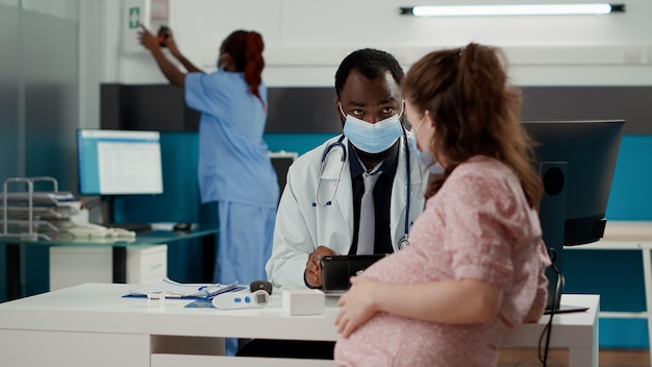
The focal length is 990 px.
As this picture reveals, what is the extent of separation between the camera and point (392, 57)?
260cm

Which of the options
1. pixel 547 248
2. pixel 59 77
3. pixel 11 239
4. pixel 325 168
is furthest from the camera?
pixel 59 77

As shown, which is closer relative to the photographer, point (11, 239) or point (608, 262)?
point (11, 239)

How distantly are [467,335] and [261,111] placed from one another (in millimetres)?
3383

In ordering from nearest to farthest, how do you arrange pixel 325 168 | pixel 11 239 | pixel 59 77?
pixel 325 168 < pixel 11 239 < pixel 59 77

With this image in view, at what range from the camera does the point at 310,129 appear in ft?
17.5

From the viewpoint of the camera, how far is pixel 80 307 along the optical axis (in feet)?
7.09

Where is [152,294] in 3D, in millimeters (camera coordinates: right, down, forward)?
(-385, 246, 2186)

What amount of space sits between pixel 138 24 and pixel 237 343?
1770 millimetres

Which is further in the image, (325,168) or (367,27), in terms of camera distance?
(367,27)

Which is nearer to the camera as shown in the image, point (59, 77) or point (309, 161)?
point (309, 161)

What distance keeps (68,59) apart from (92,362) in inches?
127

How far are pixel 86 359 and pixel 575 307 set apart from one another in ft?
3.47

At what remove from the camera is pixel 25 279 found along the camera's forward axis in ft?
14.9

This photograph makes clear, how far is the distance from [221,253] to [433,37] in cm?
167

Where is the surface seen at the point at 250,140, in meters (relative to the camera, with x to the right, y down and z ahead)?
(-0.37, -0.21, 4.86)

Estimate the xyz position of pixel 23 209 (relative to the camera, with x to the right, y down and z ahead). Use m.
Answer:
(-1.25, 0.11, 4.09)

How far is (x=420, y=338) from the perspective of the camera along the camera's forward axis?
166 centimetres

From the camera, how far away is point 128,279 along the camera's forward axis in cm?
408

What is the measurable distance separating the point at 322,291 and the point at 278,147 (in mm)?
3222

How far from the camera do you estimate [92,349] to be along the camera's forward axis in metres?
2.10

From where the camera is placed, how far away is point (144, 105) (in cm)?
536

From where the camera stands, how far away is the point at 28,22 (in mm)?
4625
